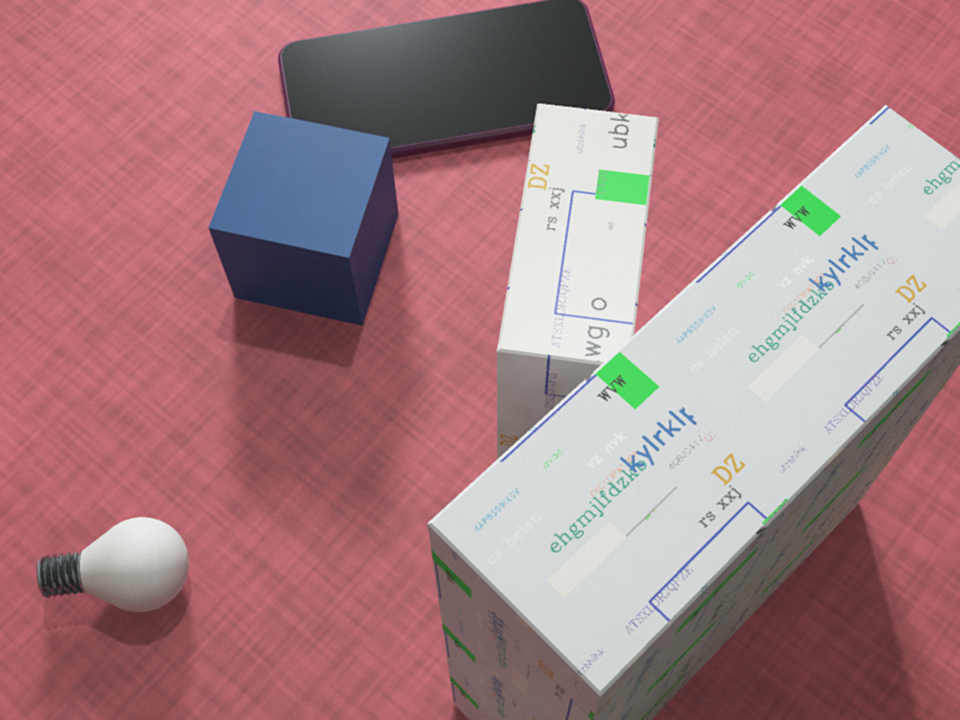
The block located at column 306, row 217 is at a depth of 21.3 inches.
The distance from the camera to the spot at column 583, row 200 comes out to 16.1 inches.
distance from the phone located at column 449, row 75 to the block located at column 306, row 217 is roughly 5.3 inches
The box located at column 572, row 259 sits 15.8 inches from the camera.
